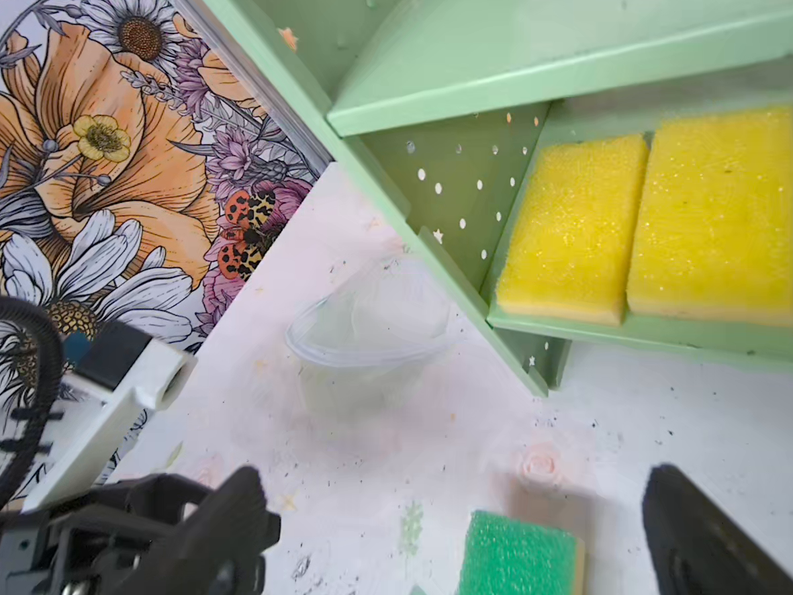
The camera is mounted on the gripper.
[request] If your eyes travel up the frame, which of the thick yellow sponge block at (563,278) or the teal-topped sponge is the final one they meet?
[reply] The thick yellow sponge block.
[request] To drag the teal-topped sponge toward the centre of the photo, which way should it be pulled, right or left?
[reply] Left.
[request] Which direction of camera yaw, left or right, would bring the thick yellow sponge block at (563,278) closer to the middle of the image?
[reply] Right.
